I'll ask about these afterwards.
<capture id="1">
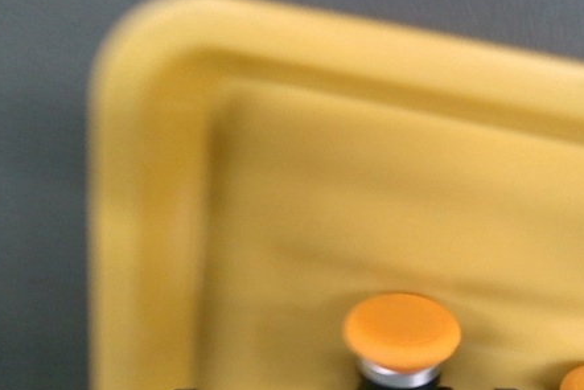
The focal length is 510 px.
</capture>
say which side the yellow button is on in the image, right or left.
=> Right
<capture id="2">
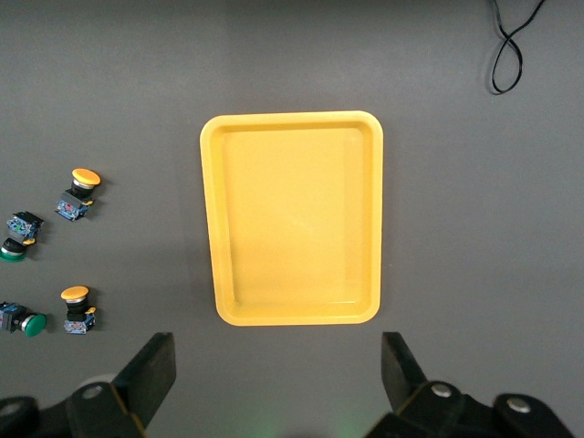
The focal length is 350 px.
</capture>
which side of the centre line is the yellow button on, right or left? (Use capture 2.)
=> Left
